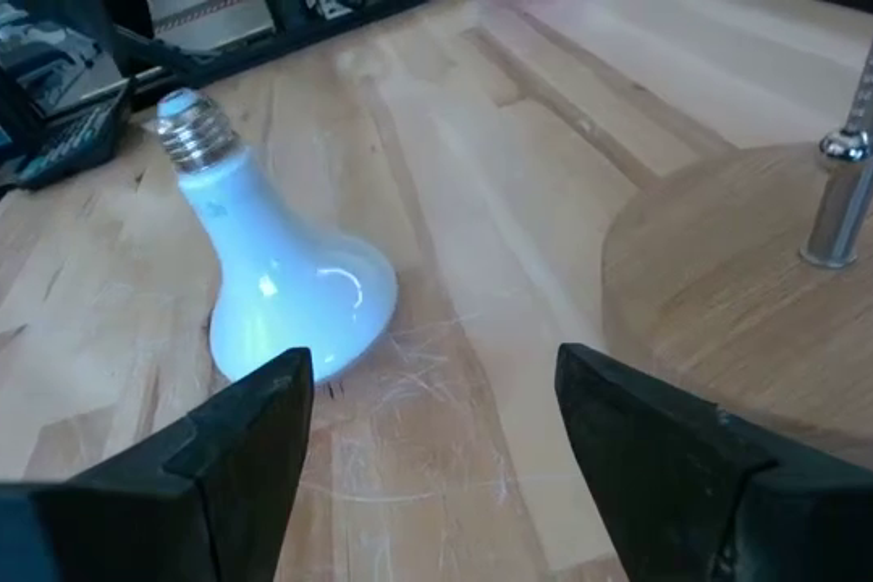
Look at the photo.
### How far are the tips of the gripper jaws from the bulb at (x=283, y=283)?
11.6 cm

